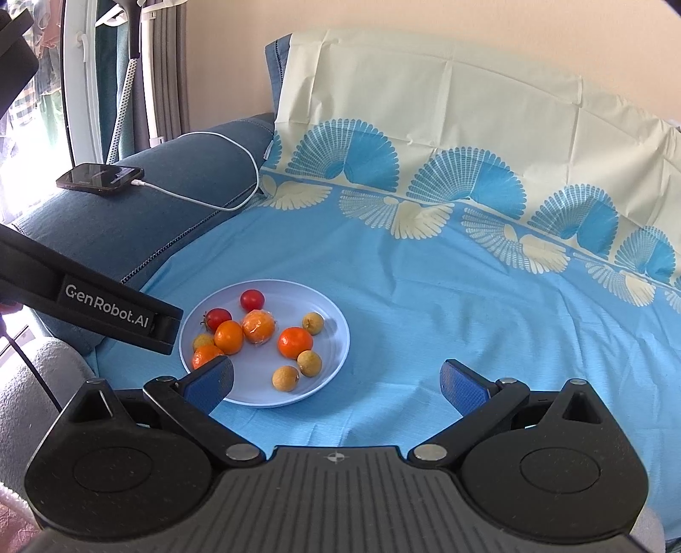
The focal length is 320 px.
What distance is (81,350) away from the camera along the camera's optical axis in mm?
302

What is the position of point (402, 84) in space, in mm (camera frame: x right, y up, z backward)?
(145, 447, -596)

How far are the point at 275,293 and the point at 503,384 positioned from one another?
36.7 centimetres

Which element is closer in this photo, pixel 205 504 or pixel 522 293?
pixel 205 504

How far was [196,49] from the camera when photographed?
80.6cm

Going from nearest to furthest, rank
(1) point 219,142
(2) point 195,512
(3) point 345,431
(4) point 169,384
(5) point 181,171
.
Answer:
1. (2) point 195,512
2. (4) point 169,384
3. (3) point 345,431
4. (5) point 181,171
5. (1) point 219,142

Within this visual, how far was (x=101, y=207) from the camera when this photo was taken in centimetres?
33.9

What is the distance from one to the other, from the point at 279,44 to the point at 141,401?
86.9cm

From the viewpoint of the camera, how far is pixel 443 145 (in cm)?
63.1

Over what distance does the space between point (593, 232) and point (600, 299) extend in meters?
0.196

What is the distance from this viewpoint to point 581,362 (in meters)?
0.358

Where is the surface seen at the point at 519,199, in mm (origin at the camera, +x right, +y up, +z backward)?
(389, 184, -586)

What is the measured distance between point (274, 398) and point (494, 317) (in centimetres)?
33.0

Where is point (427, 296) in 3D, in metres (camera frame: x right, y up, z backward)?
(0.134, -0.017, -0.464)

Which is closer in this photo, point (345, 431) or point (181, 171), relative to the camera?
point (345, 431)

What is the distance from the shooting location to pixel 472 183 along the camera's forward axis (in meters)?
0.640

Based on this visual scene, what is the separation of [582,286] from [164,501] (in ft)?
2.270

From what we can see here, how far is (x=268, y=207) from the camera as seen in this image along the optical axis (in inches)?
26.01

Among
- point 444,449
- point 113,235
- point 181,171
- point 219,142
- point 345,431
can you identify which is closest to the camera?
point 444,449

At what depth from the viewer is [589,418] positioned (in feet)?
0.210

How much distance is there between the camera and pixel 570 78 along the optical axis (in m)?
0.466

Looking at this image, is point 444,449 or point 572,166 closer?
point 444,449

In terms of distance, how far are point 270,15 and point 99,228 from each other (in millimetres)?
822
